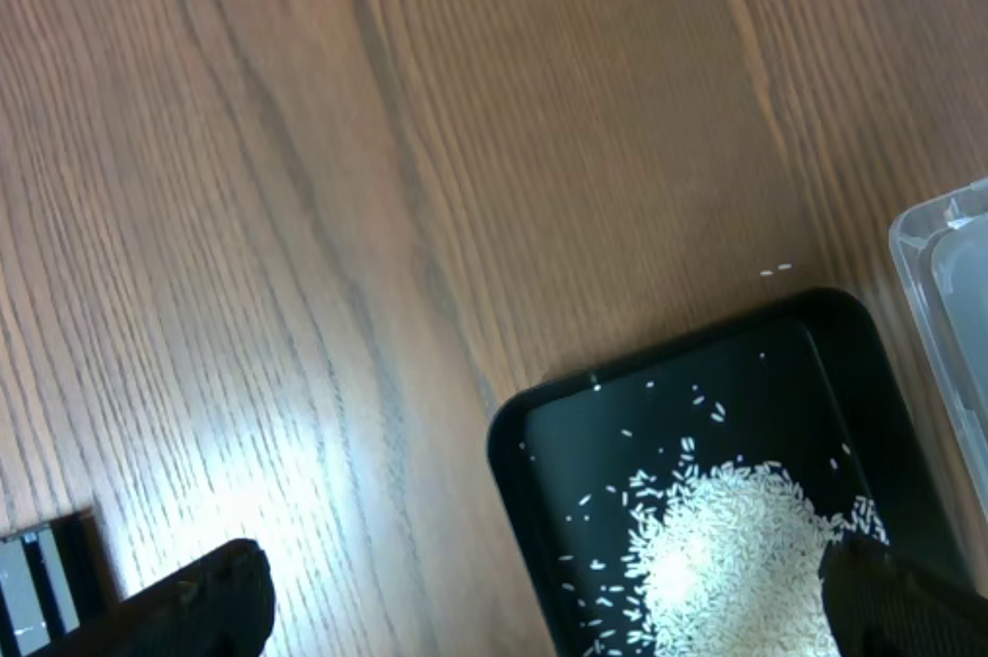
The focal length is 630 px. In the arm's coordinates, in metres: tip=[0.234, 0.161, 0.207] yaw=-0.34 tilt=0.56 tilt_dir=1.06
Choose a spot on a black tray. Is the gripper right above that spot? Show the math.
Black tray: pixel (786, 364)
Spot straight below the gripper: (493, 456)
Error right in the image ~ 0.149 m
Error up in the image ~ 0.046 m
Image right, in the arm's axes = (cos(yaw), sin(yaw)) = (cos(-0.34), sin(-0.34)) = (0.943, -0.333)
Image up, in the arm's axes = (-sin(yaw), cos(yaw)) = (0.333, 0.943)
Move = error right * image right + error up * image up = 0.149 * (0.943, -0.333) + 0.046 * (0.333, 0.943) = (0.156, -0.006) m
Target = tip + move = (0.234, 0.161) + (0.156, -0.006) = (0.390, 0.155) m
Length of the move = sqrt(0.156**2 + (-0.006)**2) = 0.156 m
Lined up (within 0.02 m)? 0.156 >= 0.02, so no
